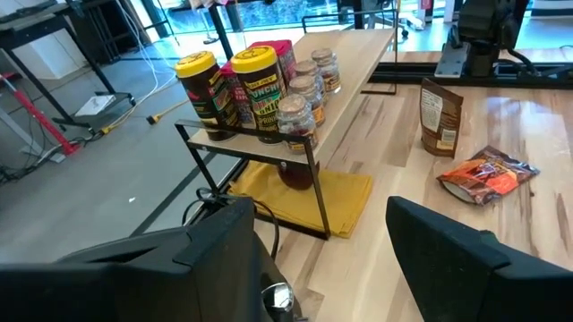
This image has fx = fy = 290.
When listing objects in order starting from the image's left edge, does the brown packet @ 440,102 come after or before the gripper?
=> after
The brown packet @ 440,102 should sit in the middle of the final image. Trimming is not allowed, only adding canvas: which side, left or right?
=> right
